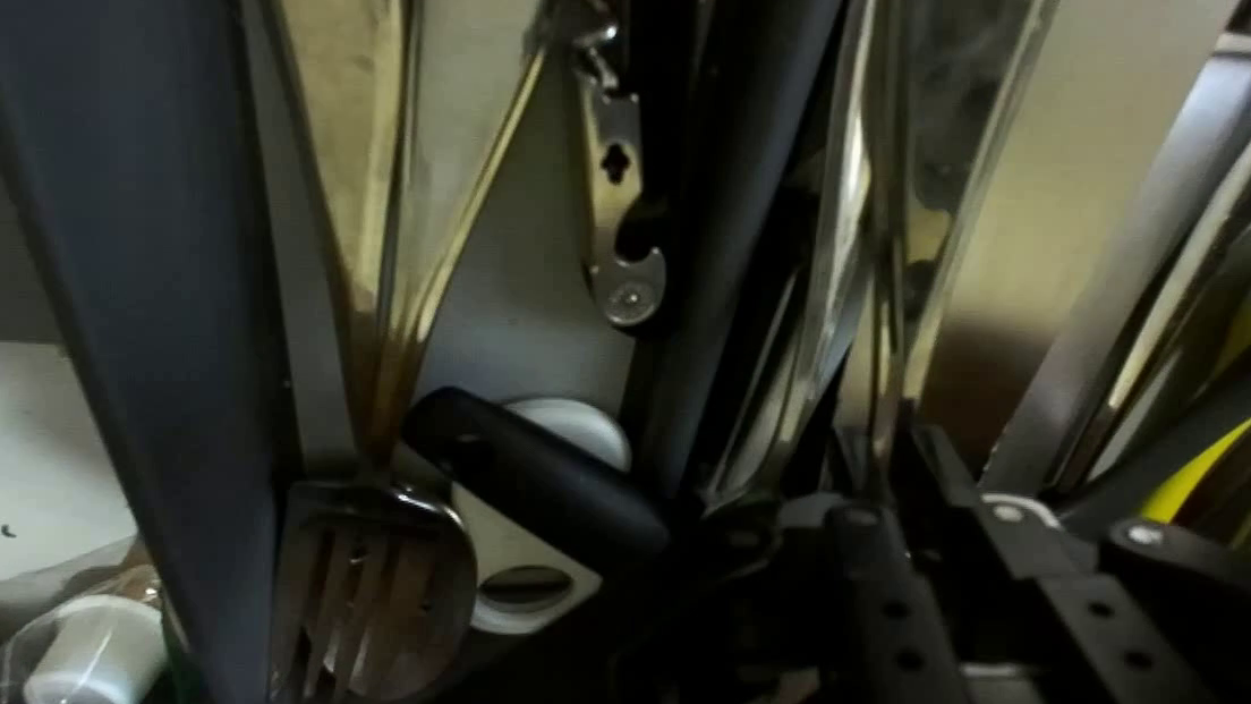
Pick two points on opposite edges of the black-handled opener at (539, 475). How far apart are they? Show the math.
Actual span: about 2.5 cm
Opposite edges: (514, 521), (562, 437)
Span in the image = sqrt((562 - 514)^2 + (521 - 437)^2) = 97 px
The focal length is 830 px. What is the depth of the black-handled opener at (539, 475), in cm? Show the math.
Distance from the camera = focal length * actual span / span in the image = 830 * 2.5 / 97 = 21.4 cm
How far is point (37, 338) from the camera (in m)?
0.174
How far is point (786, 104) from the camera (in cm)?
16.6
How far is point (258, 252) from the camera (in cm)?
17.7
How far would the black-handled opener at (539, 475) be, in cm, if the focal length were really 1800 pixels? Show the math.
Distance from the camera = focal length * actual span / span in the image = 1800 * 2.5 / 97 = 46.4 cm
